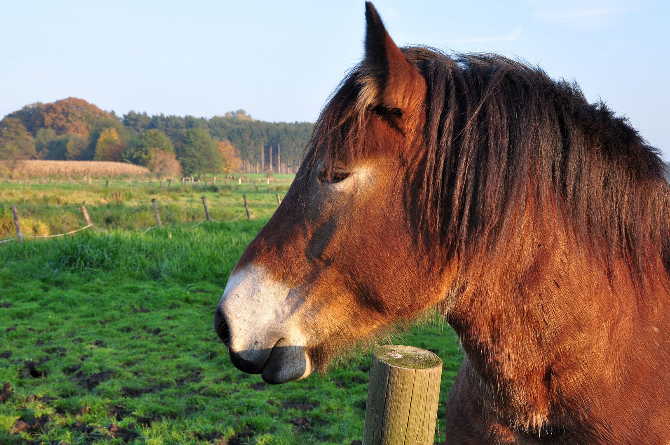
The distance from the camera to the cut post top is 90.9 cm.
Tip to tip, the cut post top measures about 13.0 cm.
